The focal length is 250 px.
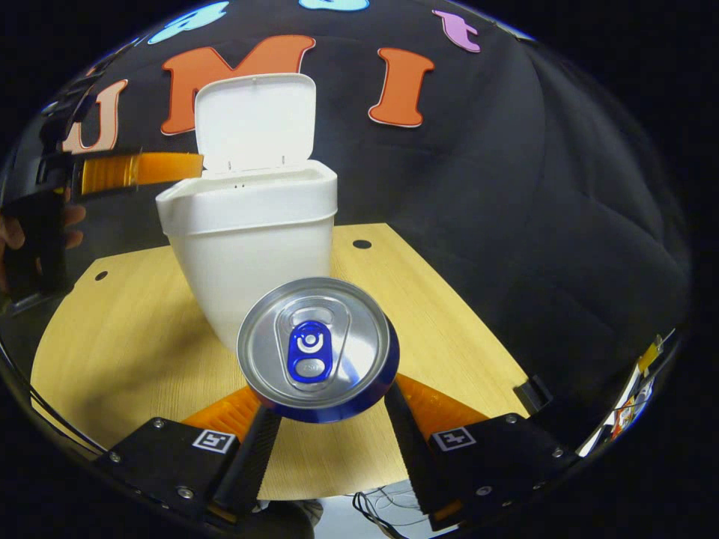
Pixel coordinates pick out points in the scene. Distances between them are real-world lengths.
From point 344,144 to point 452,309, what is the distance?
1.625ft

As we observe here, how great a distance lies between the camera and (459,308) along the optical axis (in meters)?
0.456

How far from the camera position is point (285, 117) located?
11.11 inches

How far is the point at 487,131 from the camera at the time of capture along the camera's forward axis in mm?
508

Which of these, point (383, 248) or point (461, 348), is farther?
point (383, 248)

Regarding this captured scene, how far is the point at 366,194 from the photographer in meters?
0.660

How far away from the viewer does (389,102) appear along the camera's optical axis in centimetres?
43.9

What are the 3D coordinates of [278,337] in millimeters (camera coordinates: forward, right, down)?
(97, -35, 34)

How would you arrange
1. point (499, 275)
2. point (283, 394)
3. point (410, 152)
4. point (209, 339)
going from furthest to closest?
point (499, 275) > point (410, 152) > point (209, 339) > point (283, 394)

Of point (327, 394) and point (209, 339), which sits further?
point (209, 339)

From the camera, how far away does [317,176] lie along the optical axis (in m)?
0.294

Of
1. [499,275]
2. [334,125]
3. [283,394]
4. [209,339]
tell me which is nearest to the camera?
[283,394]

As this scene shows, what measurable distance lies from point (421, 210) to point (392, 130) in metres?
0.308

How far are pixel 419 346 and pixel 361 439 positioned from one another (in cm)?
19.7

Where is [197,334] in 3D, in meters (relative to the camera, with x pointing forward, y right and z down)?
(0.339, -0.285, 0.131)

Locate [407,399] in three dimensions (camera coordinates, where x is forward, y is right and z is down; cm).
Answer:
(10.8, 2.8, 7.7)

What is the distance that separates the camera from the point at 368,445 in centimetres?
22.7

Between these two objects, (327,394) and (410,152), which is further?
(410,152)

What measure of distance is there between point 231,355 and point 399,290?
351 mm

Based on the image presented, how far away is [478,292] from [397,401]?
783 mm

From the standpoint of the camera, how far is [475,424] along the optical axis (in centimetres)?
6.9

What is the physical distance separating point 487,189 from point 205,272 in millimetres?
722

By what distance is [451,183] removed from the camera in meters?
0.641
